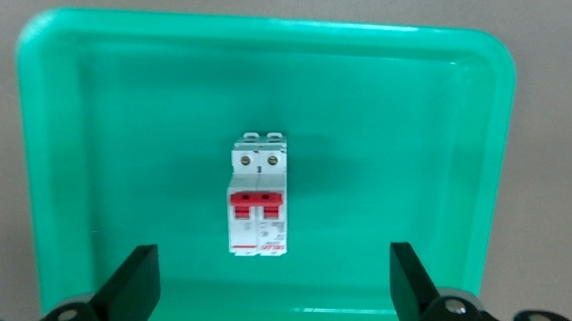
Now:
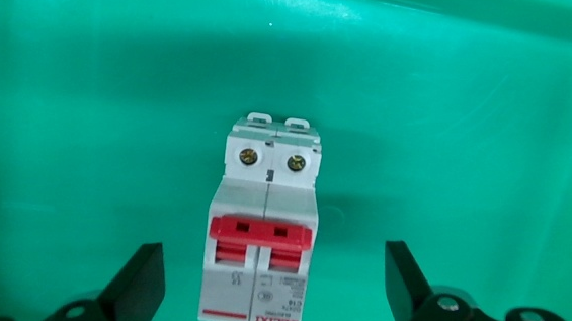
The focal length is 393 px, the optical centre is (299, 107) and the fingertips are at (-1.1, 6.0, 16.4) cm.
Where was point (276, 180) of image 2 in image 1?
[263, 171]
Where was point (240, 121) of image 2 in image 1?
[239, 139]
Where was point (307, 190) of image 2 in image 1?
[280, 174]
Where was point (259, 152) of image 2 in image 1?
[251, 157]
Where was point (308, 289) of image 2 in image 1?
[288, 227]
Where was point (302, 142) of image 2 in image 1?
[275, 147]
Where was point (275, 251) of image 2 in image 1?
[265, 208]
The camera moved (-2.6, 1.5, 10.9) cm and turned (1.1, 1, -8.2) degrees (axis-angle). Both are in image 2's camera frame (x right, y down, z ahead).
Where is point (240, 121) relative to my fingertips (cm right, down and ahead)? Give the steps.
In image 1: (239, 139)
Lens distortion: small
Corrected for the turn = (239, 139) rotated by (-1.1, -1, 8.2) degrees = (227, 137)
Parallax in y = 137 − 121 = 16 px
Pixels from centre = 137 − 107 = 30 px
Depth = (focal length × move down − pixels from centre × move ahead) ÷ parallax = (393 × 1.5 − 30 × 10.9) ÷ 16 = (589.5 − 327) ÷ 16 = 262.5 ÷ 16 = 16.4 cm
Right of the camera = (x − centre x) × depth ÷ focal length = (240 − 299) × 16.4 ÷ 393 = -2.5 cm
Down from the camera = (y − centre y) × depth ÷ focal length = (121 − 107) × 16.4 ÷ 393 = 0.6 cm
From the fingertips = (right, down, depth) − fingertips = (-2.5, 0.6, 16.4) − (-1.1, 6.0, 16.4) = (-1.4, -5.4, 0.0) cm
Would the fingertips close on that exact spot? no
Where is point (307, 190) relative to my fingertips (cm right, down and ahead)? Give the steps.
In image 1: (280, 174)
Lens distortion: small
Corrected for the turn = (280, 174) rotated by (-1.1, -1, 8.2) degrees = (263, 178)
Parallax in x = 263 − 307 = -44 px
Pixels from centre = 263 − 299 = -36 px
Depth = (focal length × move right − pixels from centre × move ahead) ÷ parallax = (393 × (-2.6) − (-36) × 10.9) ÷ (-44) = (-1021.8 − (-392.4)) ÷ (-44) = -629.4 ÷ (-44) = 14.3 cm
Right of the camera = (x − centre x) × depth ÷ focal length = (307 − 299) × 14.3 ÷ 393 = 0.3 cm
Down from the camera = (y − centre y) × depth ÷ focal length = (190 − 107) × 14.3 ÷ 393 = 3.0 cm
From the fingertips = (right, down, depth) − fingertips = (0.3, 3.0, 14.3) − (-1.1, 6.0, 16.4) = (1.4, -3.0, -2.1) cm
Would the fingertips close on that exact spot? no
